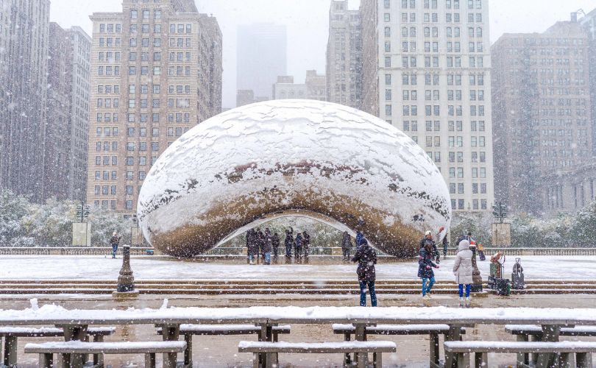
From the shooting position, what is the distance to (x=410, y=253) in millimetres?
20344

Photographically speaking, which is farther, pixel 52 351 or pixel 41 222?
pixel 41 222

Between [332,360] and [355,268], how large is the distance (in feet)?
35.7

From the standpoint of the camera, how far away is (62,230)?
39344 millimetres

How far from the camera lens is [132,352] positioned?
5.04 meters

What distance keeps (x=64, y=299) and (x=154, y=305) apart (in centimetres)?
257

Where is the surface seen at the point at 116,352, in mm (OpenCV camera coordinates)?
(-1796, 1672, 4984)

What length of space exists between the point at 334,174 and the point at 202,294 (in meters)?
7.47

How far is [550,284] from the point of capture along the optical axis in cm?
1314

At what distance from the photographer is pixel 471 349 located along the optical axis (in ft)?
16.5

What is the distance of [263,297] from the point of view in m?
11.5

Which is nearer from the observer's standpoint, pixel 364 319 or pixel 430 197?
pixel 364 319

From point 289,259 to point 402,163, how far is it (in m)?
6.65

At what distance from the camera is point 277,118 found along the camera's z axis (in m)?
18.9

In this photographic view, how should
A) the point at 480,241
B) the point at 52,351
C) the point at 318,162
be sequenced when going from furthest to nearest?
the point at 480,241
the point at 318,162
the point at 52,351

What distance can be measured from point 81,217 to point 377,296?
3111cm

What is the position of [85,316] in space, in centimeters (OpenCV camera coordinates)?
(-220, 138, 522)

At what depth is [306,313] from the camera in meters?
5.41

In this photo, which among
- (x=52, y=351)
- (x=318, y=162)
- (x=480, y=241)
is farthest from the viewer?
(x=480, y=241)

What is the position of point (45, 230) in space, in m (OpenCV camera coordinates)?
(-19.70, 3.65, 39.34)

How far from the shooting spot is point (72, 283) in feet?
42.4

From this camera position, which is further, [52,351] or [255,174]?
[255,174]

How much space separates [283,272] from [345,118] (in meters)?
6.82
